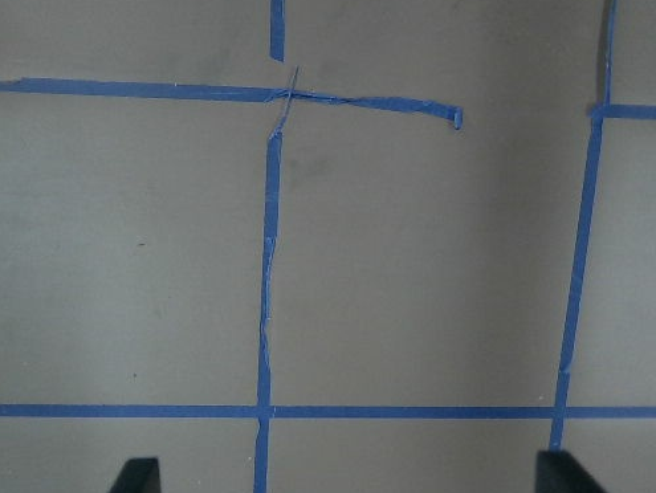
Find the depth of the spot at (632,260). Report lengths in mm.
487

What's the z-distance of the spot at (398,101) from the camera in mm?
441

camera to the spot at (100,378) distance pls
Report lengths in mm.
454

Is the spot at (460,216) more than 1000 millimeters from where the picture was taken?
no

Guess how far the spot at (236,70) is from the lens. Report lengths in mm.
423

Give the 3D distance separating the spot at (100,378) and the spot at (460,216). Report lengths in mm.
296

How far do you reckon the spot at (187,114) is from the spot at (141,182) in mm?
58

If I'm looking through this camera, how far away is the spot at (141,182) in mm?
430

